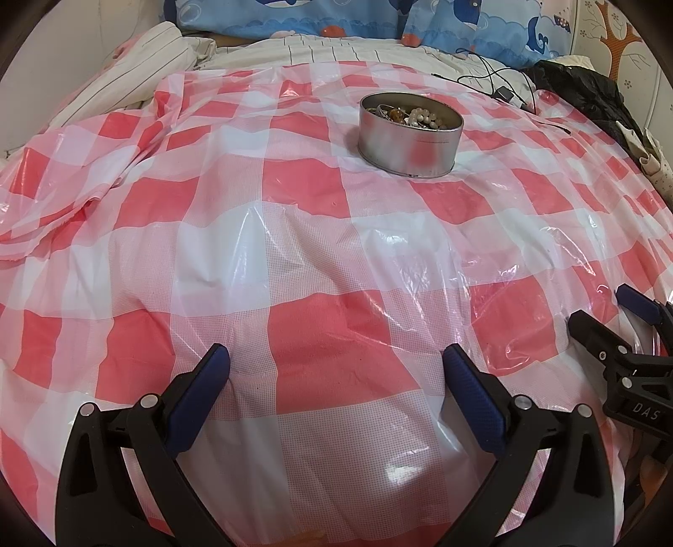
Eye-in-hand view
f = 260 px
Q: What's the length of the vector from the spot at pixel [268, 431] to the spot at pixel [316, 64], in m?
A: 0.534 m
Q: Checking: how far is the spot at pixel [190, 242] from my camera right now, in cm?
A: 12.2 cm
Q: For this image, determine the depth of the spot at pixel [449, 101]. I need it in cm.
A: 30.4 cm
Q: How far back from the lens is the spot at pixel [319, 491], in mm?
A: 65 mm
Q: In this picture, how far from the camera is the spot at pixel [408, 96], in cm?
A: 22.1 cm
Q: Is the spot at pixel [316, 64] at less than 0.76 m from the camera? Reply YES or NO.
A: YES
